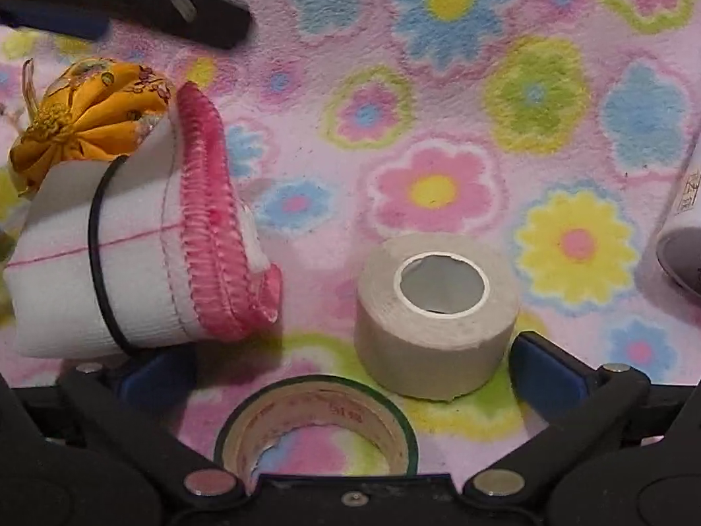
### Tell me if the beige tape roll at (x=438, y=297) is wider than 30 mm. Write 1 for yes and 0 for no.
1

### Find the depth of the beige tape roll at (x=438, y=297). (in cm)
13.8 cm.

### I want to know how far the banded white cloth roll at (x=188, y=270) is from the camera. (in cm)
11.2 cm.

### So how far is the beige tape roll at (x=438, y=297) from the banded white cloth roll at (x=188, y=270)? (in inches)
2.7 in.

